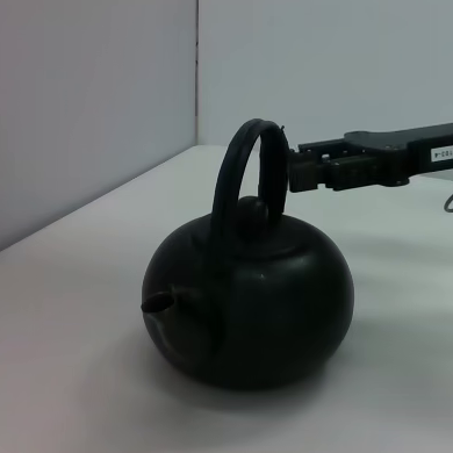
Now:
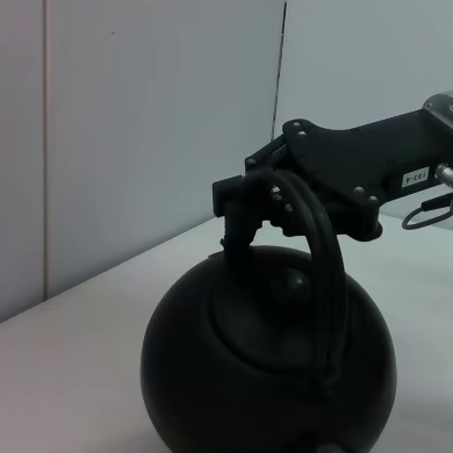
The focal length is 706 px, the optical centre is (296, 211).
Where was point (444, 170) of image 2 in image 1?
moved
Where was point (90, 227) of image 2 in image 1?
[8, 190]
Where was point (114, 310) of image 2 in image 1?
[40, 272]
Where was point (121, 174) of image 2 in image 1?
[36, 134]
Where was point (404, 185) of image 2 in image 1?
moved
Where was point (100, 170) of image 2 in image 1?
[13, 131]
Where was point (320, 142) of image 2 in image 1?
moved
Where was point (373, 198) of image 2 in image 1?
moved
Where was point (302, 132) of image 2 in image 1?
moved
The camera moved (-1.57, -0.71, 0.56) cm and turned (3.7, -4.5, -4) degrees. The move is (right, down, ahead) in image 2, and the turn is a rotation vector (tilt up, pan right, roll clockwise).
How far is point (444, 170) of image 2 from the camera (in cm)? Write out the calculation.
In image 1: it moved, so can't triangulate
Depth by eye ≈ 37.2 cm
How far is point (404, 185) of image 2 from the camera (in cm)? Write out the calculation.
In image 1: it moved, so can't triangulate
Depth by eye ≈ 36.6 cm
